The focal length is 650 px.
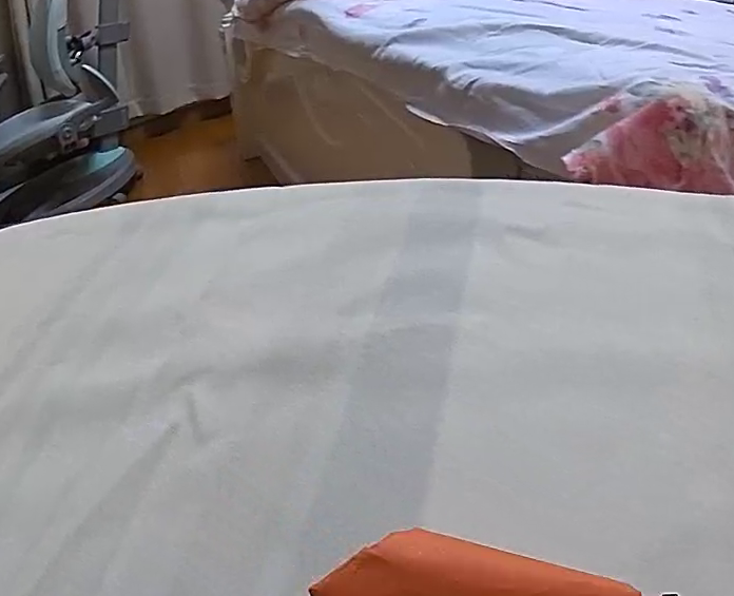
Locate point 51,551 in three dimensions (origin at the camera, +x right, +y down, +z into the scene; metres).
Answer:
(-0.097, 0.067, 0.165)

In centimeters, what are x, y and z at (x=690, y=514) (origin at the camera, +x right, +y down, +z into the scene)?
(8.5, 5.5, 14.8)

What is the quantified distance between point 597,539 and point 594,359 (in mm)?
73

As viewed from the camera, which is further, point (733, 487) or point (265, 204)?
point (265, 204)

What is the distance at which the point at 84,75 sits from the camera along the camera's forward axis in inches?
71.96

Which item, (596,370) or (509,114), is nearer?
(596,370)

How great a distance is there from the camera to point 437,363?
211 millimetres

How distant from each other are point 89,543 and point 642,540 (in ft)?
0.506

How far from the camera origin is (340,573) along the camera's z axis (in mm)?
102

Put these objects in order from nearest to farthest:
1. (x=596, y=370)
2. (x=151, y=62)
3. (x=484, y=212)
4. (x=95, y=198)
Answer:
(x=596, y=370)
(x=484, y=212)
(x=95, y=198)
(x=151, y=62)

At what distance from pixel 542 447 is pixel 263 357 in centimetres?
10.2

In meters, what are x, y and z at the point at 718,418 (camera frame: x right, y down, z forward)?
(0.108, 0.034, 0.176)

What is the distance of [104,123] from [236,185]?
52.8 centimetres

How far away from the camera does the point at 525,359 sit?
0.208 meters

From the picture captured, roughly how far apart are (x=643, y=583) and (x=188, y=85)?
2786mm

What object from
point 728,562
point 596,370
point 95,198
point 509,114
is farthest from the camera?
point 95,198

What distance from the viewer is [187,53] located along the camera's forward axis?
2.517 metres

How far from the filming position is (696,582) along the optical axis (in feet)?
0.430

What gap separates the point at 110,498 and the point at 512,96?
0.532 m

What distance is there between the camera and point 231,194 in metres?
0.350

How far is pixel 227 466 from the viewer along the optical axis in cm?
18.4

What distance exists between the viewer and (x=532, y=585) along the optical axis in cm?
9.5
